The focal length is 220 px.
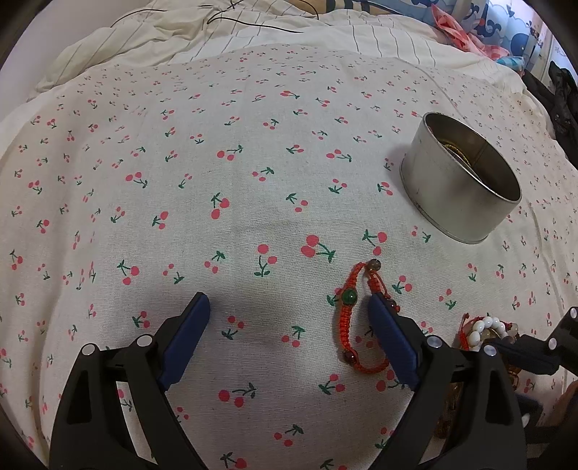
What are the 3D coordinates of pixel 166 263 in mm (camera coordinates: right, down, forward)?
(-74, 17, 121)

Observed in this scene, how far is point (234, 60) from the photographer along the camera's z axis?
0.914 ft

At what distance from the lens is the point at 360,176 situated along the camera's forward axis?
145 millimetres

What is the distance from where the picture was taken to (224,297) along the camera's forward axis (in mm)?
112

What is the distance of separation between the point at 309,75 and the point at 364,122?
112 millimetres

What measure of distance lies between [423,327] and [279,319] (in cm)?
8.0

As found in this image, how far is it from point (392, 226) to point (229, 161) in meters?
0.12

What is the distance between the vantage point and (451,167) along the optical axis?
0.10m

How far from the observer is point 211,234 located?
0.13 meters

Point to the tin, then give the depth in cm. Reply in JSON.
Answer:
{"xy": [459, 180], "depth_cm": 9.9}

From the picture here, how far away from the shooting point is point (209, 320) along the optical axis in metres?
0.11

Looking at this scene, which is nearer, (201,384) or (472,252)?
(201,384)

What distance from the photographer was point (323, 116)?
17.8 cm

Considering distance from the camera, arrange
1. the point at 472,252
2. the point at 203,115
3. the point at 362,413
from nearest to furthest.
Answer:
the point at 362,413, the point at 472,252, the point at 203,115

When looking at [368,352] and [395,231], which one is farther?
[395,231]

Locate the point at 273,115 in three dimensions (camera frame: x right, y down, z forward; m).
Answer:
(-0.012, -0.103, 0.171)

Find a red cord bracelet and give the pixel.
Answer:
(345, 317)

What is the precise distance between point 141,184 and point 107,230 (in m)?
0.04

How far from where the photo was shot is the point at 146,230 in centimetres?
12.9
